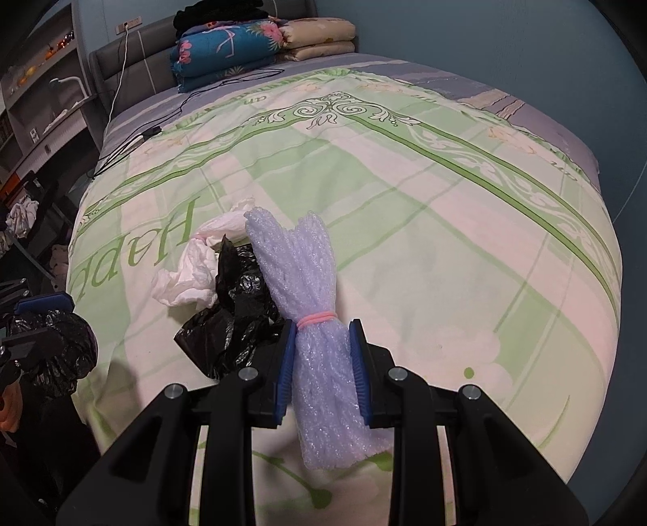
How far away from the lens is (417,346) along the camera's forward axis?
0.506ft

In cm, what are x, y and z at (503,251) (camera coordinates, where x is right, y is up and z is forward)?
(17.0, 1.1, 18.9)

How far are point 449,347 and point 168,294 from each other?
7.79 inches

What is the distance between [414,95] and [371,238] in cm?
48.8

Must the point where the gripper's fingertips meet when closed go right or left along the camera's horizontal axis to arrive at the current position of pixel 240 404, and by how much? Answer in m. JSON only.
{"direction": "left", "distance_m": 0.026}

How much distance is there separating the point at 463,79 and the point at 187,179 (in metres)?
1.40

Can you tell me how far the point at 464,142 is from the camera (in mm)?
314

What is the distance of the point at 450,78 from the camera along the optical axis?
86.9 cm

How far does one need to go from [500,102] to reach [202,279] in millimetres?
1174

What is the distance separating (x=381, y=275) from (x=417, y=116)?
1.201ft

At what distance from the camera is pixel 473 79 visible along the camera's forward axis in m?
0.94

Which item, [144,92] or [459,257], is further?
[144,92]

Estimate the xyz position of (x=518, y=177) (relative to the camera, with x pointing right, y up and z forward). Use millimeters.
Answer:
(271, 119, 250)

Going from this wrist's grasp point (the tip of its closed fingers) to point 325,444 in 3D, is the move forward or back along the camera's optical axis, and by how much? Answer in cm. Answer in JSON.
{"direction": "back", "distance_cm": 4.5}

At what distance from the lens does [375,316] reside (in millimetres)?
174

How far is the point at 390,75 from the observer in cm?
79.9

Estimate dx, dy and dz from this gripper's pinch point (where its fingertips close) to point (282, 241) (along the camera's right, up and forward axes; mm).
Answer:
(-25, 49, 12)

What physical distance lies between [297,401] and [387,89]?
66.3 centimetres

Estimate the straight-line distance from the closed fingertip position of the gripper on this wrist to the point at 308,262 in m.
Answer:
0.04

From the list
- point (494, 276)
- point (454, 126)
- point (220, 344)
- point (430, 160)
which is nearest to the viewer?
point (220, 344)

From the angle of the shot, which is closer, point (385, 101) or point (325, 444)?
point (325, 444)

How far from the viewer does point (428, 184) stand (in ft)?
0.85

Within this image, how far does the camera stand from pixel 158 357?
6.03 inches

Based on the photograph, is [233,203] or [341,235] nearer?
[341,235]

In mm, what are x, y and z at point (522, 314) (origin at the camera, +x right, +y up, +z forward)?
(160, -42, 149)

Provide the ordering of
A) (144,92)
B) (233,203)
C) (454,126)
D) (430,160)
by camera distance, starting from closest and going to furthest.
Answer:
(233,203), (430,160), (454,126), (144,92)

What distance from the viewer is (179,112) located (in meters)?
0.72
